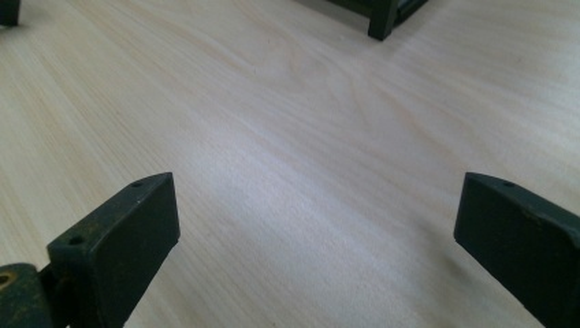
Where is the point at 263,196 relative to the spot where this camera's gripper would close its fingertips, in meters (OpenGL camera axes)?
(-0.021, -0.009, -0.029)

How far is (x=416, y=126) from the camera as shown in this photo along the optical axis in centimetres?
16.5

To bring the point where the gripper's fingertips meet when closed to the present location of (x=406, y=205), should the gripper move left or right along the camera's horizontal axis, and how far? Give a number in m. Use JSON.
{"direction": "right", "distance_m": 0.046}

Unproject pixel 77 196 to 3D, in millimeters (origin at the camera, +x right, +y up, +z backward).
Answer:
(-108, -17, -151)

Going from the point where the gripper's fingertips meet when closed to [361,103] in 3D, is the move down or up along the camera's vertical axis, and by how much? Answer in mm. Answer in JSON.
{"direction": "up", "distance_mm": 43}

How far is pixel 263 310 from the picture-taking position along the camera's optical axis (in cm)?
11.7

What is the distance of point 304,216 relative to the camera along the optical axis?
0.441 feet

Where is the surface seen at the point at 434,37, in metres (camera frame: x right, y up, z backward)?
(0.101, 0.088, -0.206)

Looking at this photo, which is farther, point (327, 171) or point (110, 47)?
point (110, 47)

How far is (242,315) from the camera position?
116 millimetres

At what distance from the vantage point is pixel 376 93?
0.592 feet

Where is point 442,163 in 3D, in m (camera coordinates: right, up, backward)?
(0.078, 0.000, -0.151)

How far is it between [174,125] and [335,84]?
101 millimetres

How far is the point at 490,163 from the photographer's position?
0.15 metres

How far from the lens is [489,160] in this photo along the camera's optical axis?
15.0 cm

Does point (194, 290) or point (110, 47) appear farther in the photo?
point (110, 47)

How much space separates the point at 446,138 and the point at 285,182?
91mm

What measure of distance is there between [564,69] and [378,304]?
0.620 feet

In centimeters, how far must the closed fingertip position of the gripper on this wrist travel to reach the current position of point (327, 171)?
3.7

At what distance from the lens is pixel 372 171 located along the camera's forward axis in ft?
0.49

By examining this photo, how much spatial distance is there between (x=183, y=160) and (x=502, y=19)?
241 millimetres

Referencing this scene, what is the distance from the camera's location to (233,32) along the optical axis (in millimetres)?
222

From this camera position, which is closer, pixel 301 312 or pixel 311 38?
pixel 301 312

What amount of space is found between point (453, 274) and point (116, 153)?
0.17m

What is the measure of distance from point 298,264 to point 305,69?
127 mm
